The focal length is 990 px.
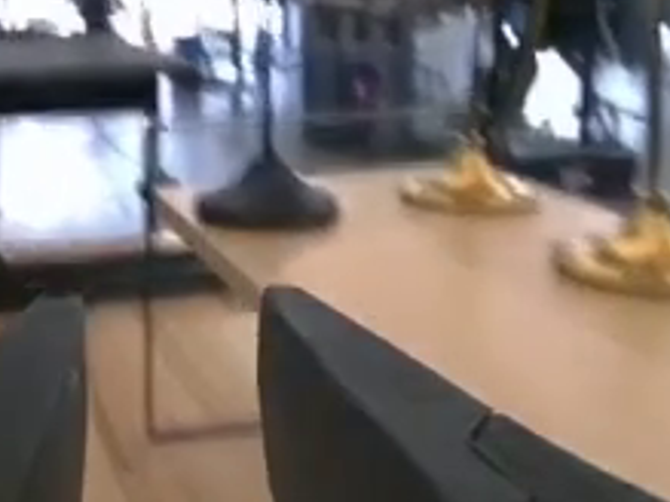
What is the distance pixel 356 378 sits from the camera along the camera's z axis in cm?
8.5

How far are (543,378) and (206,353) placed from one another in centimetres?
39.1

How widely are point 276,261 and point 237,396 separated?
22.7 centimetres

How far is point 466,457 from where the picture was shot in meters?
0.074

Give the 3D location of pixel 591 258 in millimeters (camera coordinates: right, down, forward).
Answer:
(97, 2, 430)

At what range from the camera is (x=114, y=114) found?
1116mm

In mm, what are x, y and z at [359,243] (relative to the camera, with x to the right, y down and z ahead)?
(9, -4, 466)

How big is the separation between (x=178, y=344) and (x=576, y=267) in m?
0.351

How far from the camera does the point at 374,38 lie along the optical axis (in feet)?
16.911

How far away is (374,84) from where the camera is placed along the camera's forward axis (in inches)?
202.94

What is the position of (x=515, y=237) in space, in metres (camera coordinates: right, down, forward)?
(0.077, -0.007, 0.483)

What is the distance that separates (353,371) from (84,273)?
0.738 m

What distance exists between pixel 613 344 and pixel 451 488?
31.0cm

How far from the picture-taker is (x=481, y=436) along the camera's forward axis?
0.078 metres

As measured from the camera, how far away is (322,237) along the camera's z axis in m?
0.469

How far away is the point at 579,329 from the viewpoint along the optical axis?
37.9 centimetres

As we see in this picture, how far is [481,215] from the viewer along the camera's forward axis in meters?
0.514
